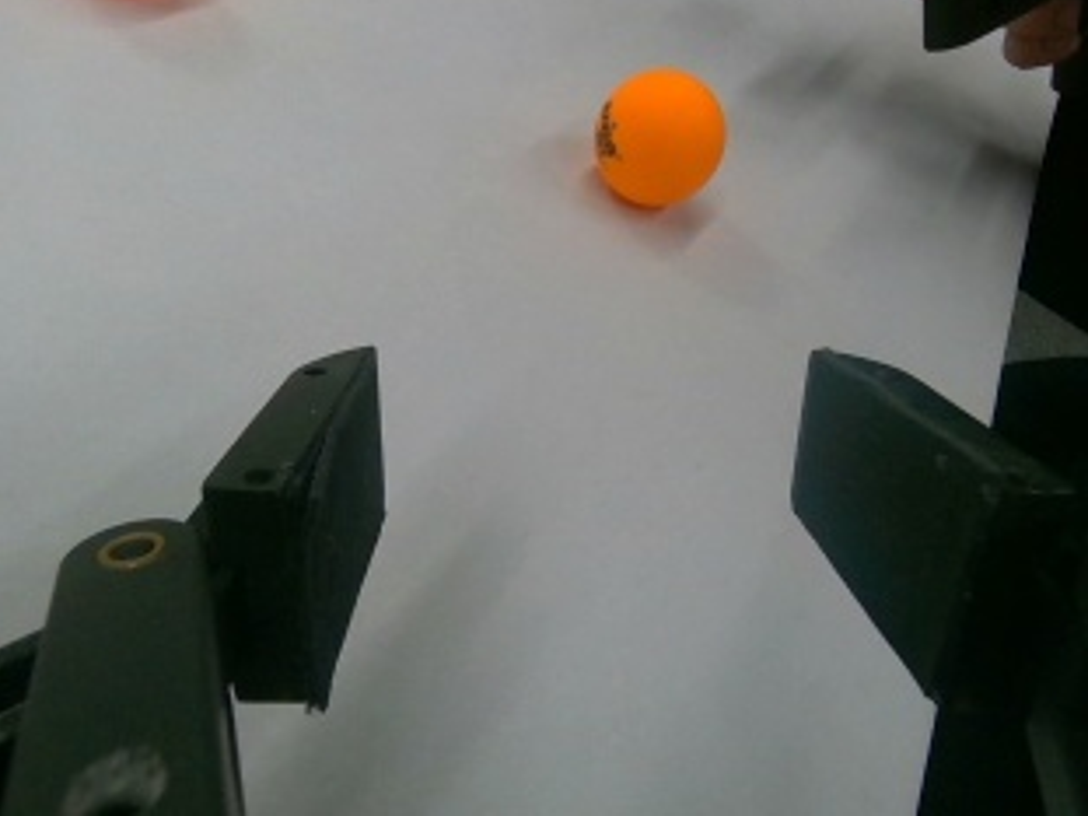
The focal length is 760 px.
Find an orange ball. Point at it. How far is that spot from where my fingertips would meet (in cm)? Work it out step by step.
Where the fingertips would meet: pixel (583, 439), depth: about 11.2 cm
Orange ball: pixel (659, 124), depth: about 21.9 cm
Forward = object depth - fingertip depth = 21.9 - 11.2 = 10.7 cm
Right of the fingertips: about 3.2 cm
Down from the fingertips: about -8.5 cm
Straight-line distance = sqrt(forward^2 + right^2 + down^2) = sqrt(10.7^2 + 3.2^2 + (-8.5)^2) = 14.0 cm
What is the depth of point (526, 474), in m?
0.171
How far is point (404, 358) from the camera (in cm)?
18.2
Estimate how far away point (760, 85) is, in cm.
32.2
